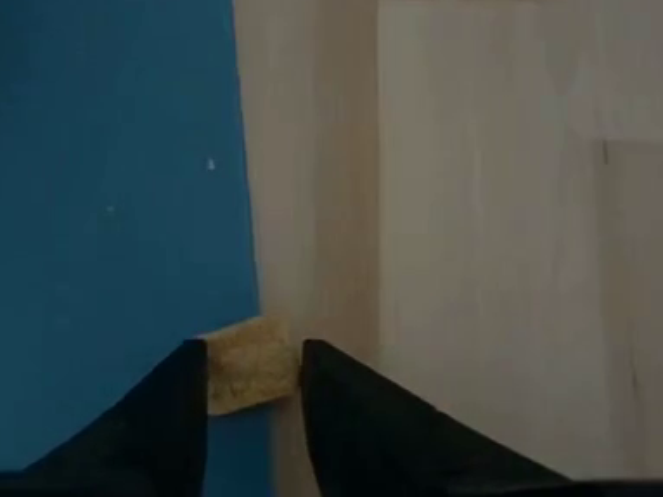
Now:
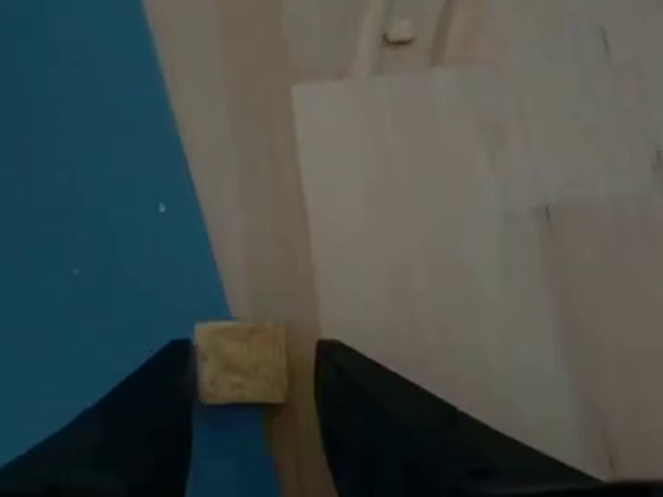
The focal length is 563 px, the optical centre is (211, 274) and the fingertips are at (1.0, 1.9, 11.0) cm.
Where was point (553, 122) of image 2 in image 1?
[620, 65]
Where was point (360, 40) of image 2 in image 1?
out of view
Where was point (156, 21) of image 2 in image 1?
out of view
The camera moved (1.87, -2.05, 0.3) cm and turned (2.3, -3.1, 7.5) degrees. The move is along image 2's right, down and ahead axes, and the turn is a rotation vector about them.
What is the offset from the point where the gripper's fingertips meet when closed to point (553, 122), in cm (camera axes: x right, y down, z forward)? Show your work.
Same point in image 1: (620, 65)
Lens distortion: small
With the camera's turn undone = (620, 65) rotated by (-2.3, 3.1, -7.5) degrees = (631, 28)
Parallax in y = 28 - 122 = -94 px
Pixels from centre = 28 - 274 = -246 px
Depth = (focal length * move down - pixels from centre * move ahead) / parallax = (563 * (-2.05) - (-246) * 0.3) / (-94) = (-1154.15 - (-73.8)) / (-94) = -1080.35 / (-94) = 11.5 cm
Right of the camera = (x - centre x) * depth / focal length = (553 - 211) * 11.5 / 563 = 7.0 cm
Down from the camera = (y - centre y) * depth / focal length = (122 - 274) * 11.5 / 563 = -3.1 cm
Offset = (right, down, depth) - fingertips = (7.0, -3.1, 11.5) - (1.0, 1.9, 11.0) = (6.0, -5.0, 0.5) cm
If I closed now, would that point be between the fingertips? no
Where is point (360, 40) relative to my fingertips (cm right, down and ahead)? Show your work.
Same point in image 1: out of view, so can't triangulate
Depth ~ 12.2 cm
Right of the camera = (x - centre x) * depth / focal length = (360 - 211) * 12.2 / 563 = 3.2 cm
Down from the camera = (y - centre y) * depth / focal length = (40 - 274) * 12.2 / 563 = -5.1 cm
Offset = (right, down, depth) - fingertips = (3.2, -5.1, 12.2) - (1.0, 1.9, 11.0) = (2.2, -7.0, 1.2) cm
If I closed now, would that point be between the fingertips? no
